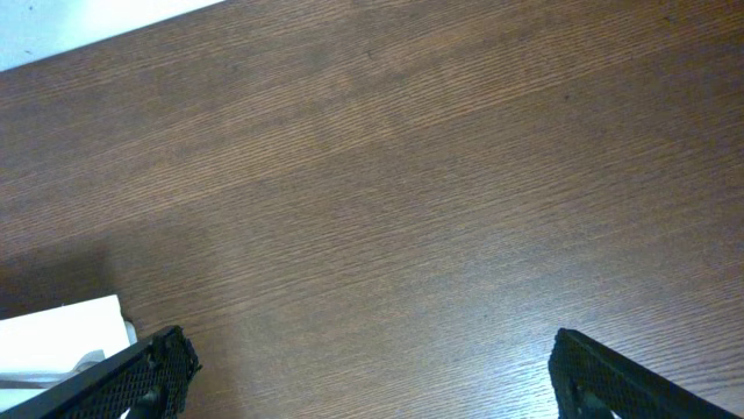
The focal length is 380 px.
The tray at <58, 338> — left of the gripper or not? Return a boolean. true
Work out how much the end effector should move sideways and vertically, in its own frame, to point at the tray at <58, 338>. 22.0 centimetres to the left, 12.2 centimetres down
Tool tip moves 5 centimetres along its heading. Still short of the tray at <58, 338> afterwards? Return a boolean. true
